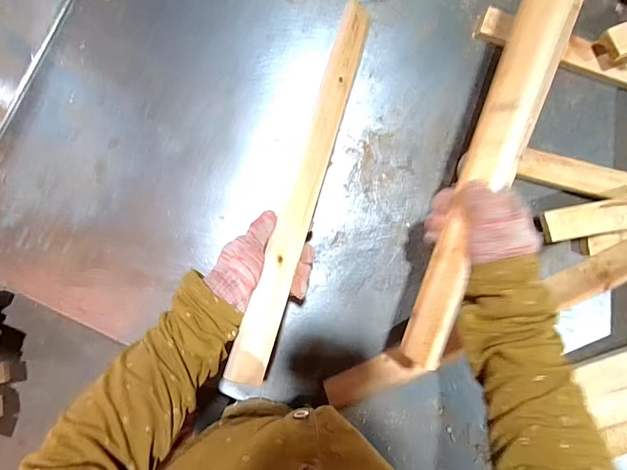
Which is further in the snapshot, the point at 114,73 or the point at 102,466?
the point at 114,73

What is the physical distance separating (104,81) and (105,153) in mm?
105

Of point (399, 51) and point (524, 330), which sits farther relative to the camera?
point (399, 51)

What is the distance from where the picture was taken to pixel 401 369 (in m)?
0.461

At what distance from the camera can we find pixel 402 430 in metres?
0.504

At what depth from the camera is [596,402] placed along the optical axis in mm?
510

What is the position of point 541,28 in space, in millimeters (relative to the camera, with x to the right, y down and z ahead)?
(218, -198, 355)

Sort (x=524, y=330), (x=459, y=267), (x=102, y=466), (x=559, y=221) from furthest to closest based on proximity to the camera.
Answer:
(x=559, y=221) > (x=459, y=267) > (x=524, y=330) > (x=102, y=466)

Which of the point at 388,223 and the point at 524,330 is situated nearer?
the point at 524,330

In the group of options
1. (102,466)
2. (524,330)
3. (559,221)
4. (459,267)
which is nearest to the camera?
(102,466)

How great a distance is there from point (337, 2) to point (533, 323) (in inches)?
18.90

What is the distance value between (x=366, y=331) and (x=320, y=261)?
0.114 meters

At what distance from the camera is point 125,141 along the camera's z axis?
0.498 meters

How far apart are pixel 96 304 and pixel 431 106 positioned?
1.806 ft

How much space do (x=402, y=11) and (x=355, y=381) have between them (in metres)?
0.524

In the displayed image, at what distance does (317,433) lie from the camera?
10.42 inches

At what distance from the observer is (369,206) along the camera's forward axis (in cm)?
51.5

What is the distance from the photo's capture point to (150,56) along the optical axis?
1.659ft

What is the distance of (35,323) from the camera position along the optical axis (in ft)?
3.891

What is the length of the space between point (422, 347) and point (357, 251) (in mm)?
173

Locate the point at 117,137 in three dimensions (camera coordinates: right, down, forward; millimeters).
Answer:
(-277, -139, 497)

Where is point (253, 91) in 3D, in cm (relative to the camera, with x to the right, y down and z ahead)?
(-8.7, -20.7, 51.5)

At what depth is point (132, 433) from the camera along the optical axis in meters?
0.296
